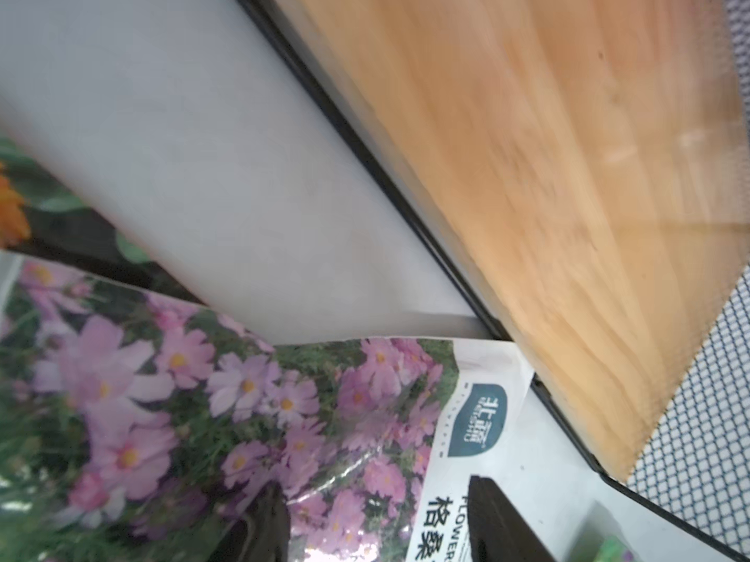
depth of the zinnia seed bag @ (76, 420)
Reply in plain English.
From the look of it, the zinnia seed bag is 2.6 inches from the camera.
what correction lines the end effector up with the zinnia seed bag? horizontal and vertical
Reply in plain English.
The alignment correction needed for the zinnia seed bag in the gripper's own frame is 2.1 inches to the left and 1.5 inches up.
